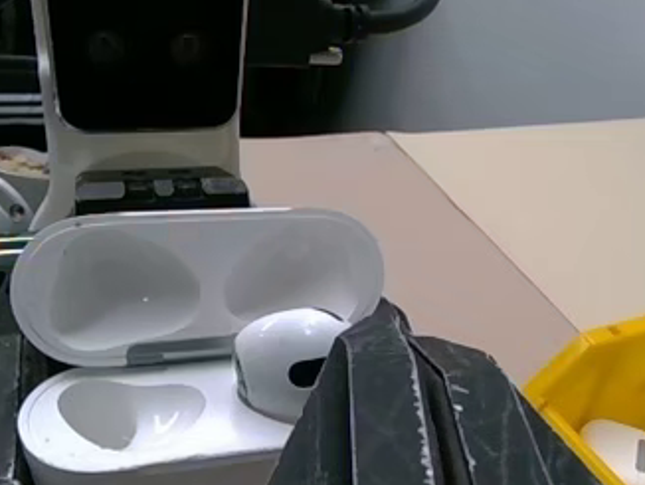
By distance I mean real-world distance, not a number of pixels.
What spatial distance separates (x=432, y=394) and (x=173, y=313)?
54mm

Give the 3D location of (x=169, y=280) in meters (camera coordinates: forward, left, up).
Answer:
(0.116, 0.023, -0.006)

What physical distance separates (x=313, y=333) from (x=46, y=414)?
37 millimetres

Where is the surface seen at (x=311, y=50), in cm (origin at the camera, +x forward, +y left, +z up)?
(18.7, 0.2, 4.5)

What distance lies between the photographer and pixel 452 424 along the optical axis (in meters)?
0.07

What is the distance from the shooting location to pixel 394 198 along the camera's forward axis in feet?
2.06

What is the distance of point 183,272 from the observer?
0.383 feet

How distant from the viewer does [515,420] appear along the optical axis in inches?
2.76

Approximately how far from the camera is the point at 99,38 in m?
0.16

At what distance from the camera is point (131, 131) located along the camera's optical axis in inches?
6.80

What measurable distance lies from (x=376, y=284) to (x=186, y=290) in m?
0.03

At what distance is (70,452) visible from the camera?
0.320ft

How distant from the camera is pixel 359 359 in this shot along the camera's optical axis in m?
0.08

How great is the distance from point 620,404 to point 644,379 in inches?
0.71

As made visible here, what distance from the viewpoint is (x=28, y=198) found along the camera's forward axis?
236mm

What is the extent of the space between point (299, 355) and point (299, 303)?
0.02m

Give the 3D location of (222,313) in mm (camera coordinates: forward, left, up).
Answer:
(118, 15, -11)

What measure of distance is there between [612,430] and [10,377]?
1.080 ft
